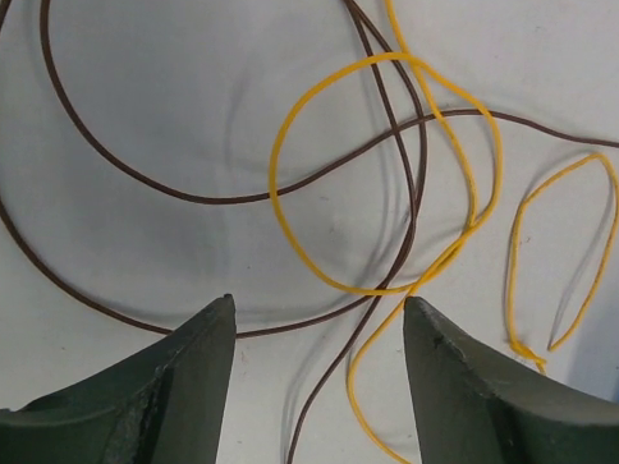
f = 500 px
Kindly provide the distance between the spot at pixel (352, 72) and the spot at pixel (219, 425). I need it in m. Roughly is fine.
0.11 m
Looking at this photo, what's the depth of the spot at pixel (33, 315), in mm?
144 mm
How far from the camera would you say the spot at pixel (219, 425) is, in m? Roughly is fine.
0.13 m
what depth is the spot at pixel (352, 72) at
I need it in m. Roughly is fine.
0.16 m
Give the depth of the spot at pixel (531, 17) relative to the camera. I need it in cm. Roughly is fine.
17 cm
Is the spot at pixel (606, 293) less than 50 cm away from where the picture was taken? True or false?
true
